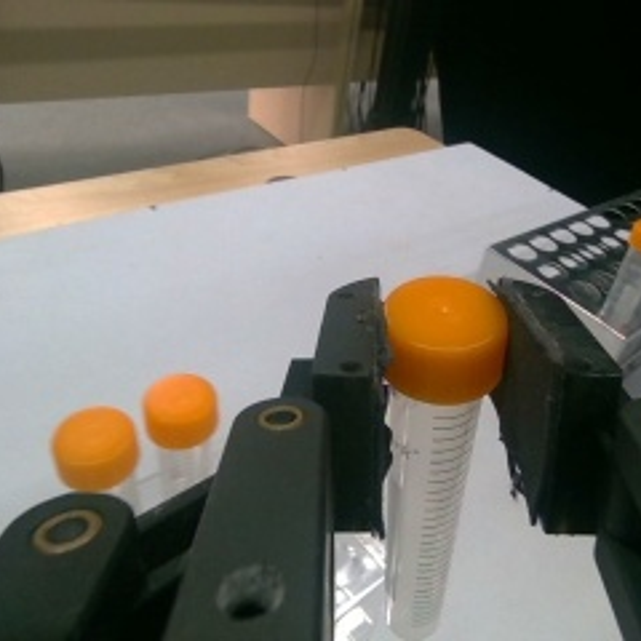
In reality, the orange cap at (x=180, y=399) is 2 centimeters wide.
